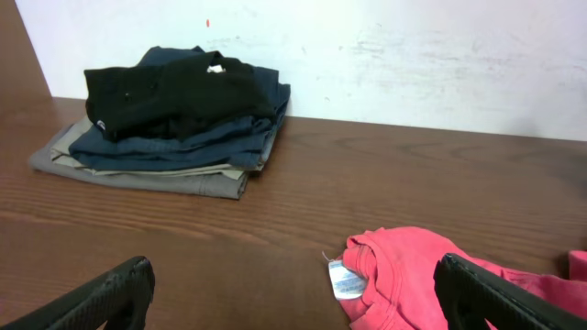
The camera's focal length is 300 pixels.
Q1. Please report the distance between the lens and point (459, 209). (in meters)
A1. 0.388 m

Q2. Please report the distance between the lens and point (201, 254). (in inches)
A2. 11.8 in

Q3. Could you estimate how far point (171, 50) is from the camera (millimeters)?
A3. 514 mm

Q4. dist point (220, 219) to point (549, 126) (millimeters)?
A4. 655 mm

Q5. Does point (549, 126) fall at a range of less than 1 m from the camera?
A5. yes

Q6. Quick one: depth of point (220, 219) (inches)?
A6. 13.5 in

